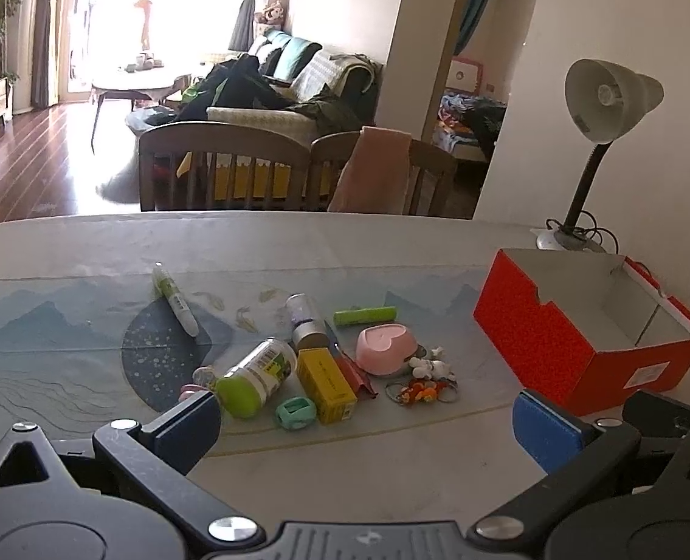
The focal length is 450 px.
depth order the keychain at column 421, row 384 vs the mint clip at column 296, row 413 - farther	keychain
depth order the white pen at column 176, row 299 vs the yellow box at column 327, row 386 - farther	white pen
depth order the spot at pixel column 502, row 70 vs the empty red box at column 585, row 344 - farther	spot at pixel column 502, row 70
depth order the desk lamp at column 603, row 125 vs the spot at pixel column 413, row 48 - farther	spot at pixel column 413, row 48
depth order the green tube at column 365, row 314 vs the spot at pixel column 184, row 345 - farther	green tube at column 365, row 314
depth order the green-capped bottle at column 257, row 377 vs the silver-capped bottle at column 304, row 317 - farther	silver-capped bottle
